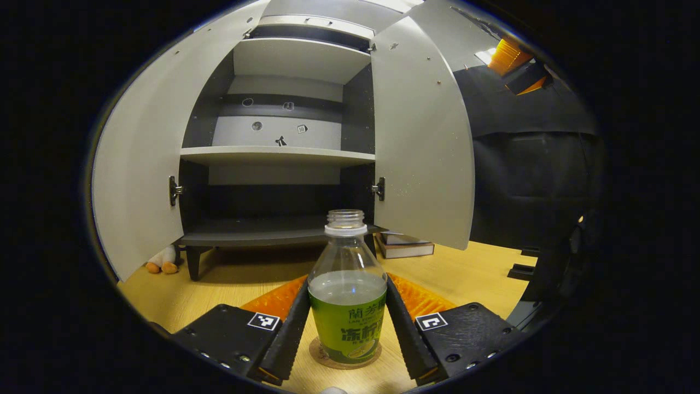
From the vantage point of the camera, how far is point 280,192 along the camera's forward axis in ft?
1.851

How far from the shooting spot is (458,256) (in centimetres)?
44.5

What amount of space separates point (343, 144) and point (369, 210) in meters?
0.326

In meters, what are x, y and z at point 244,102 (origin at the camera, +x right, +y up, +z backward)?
(-0.401, 0.411, -0.458)

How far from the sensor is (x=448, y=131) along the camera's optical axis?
0.234 metres

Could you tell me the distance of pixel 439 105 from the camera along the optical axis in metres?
0.237

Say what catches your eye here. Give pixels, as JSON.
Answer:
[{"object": "clear bottle", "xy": [347, 284]}, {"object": "grey cabinet", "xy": [273, 156]}, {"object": "small plush toy", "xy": [162, 261]}, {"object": "round coaster", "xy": [328, 359]}]

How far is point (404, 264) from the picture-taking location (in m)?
0.439

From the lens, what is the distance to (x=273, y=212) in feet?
1.838

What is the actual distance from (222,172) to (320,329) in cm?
57.9

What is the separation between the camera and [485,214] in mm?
900

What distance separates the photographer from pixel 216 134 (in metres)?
0.437

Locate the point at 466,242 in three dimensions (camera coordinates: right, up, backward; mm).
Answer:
(168, -71, -218)

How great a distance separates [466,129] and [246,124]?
2.111 ft

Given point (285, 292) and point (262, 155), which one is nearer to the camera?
point (285, 292)

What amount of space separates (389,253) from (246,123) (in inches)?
26.65

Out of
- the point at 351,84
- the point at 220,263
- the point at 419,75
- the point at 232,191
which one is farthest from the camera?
the point at 351,84

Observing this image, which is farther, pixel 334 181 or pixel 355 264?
pixel 334 181
